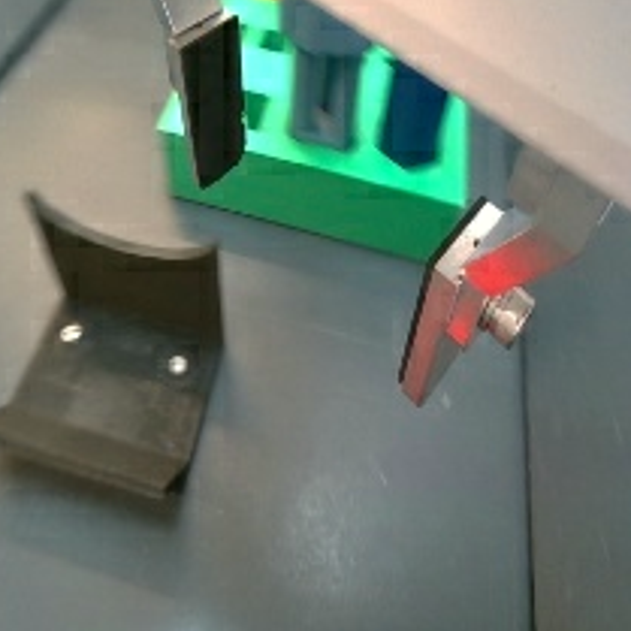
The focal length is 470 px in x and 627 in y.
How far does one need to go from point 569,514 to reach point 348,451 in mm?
127

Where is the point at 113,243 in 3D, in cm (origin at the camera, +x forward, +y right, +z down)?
(28.6, -12.5, -3.4)

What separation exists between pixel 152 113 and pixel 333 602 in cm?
36.1

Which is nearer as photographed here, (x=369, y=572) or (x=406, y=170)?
(x=369, y=572)

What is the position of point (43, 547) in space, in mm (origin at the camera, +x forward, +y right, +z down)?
(250, -153, 98)

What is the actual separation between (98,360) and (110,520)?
0.082 metres

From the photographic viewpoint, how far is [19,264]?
342 mm

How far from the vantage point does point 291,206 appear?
374mm

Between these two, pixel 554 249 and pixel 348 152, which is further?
pixel 348 152

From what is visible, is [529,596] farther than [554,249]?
Yes

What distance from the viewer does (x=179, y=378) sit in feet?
0.990

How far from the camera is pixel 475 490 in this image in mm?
295

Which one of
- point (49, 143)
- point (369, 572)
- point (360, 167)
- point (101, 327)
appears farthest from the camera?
point (49, 143)

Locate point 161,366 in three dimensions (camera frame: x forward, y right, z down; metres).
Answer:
(0.305, -0.102, 0.025)

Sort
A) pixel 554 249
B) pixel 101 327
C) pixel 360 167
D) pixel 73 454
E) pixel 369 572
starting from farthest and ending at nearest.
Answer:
1. pixel 360 167
2. pixel 101 327
3. pixel 369 572
4. pixel 73 454
5. pixel 554 249

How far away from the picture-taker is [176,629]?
9.41 inches

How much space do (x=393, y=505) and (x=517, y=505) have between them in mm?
78

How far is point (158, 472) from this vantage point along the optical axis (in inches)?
9.92

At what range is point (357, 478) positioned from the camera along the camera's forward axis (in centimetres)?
29.1

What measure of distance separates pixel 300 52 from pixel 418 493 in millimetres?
228

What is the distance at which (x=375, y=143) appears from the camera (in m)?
0.366

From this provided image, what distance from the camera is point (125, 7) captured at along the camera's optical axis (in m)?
0.525

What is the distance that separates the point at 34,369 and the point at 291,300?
0.178 metres
